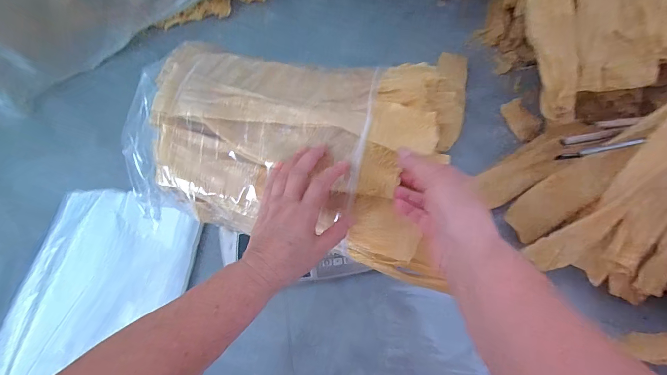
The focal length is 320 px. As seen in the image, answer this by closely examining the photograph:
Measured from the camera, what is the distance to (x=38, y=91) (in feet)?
2.965

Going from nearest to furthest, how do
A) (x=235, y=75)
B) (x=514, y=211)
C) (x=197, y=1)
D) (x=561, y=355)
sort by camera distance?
(x=561, y=355), (x=235, y=75), (x=514, y=211), (x=197, y=1)

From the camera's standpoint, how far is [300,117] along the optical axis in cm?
39.4

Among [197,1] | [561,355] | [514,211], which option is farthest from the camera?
[197,1]

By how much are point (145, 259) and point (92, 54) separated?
75.7 cm

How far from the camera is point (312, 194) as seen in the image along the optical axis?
34.8 centimetres

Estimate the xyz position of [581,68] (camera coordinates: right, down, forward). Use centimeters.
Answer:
(46.5, -22.3, 60.2)

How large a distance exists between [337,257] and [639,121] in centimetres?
54.2

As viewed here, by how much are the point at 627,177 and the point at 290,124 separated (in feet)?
1.727

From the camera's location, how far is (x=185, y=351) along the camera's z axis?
0.877 feet

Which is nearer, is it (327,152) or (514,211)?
(327,152)

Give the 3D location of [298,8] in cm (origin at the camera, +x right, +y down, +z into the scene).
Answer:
(-11.2, -56.4, 101.0)

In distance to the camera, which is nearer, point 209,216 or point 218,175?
point 218,175

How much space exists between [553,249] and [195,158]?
0.590 metres

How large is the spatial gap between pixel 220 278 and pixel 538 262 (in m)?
0.542

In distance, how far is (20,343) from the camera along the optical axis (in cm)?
60.8

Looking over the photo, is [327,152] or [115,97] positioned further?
[115,97]

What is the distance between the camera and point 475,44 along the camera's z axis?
864 mm

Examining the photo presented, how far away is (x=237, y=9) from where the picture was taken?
100.3 cm

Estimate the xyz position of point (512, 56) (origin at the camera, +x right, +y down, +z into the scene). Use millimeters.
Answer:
(466, -342, 837)

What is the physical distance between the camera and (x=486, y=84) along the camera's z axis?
2.707 feet

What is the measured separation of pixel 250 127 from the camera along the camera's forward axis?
40.1 centimetres

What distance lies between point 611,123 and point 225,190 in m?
0.626
